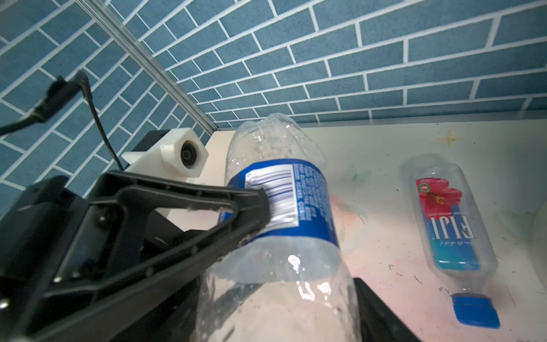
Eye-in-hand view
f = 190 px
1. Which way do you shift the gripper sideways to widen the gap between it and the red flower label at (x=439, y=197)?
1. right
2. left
2. left
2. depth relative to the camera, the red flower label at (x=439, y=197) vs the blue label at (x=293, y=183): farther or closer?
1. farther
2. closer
1. farther
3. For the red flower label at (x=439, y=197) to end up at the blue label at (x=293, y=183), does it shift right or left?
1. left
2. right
1. left
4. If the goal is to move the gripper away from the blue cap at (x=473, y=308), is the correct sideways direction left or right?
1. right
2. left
2. left
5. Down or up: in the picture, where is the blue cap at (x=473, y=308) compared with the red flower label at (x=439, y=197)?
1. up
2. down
2. down
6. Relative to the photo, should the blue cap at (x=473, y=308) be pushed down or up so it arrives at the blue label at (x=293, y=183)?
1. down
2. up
2. up
